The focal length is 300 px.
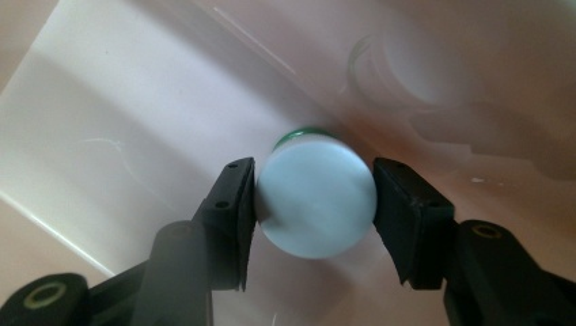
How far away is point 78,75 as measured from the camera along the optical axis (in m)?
0.144

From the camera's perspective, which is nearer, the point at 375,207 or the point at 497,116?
the point at 375,207

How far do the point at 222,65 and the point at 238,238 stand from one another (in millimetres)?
96

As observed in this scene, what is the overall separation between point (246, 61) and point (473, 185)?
0.130m

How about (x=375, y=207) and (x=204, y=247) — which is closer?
(x=204, y=247)

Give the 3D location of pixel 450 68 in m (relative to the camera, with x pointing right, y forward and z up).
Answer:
(0.078, 0.141, 0.045)

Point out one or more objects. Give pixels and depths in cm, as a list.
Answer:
- white cap (315, 204): 8.5 cm

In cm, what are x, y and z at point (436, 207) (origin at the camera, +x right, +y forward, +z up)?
(3.6, 7.1, -1.1)

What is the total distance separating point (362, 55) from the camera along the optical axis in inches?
5.56

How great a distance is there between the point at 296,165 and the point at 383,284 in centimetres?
11.2

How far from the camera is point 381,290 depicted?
0.161 metres

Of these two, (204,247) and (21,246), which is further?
(21,246)

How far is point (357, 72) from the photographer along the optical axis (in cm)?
14.2

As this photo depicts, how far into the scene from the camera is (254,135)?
0.148m

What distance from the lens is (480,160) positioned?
5.83 inches

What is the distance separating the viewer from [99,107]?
0.482 ft

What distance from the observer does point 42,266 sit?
0.485 feet

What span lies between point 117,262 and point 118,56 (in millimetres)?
108
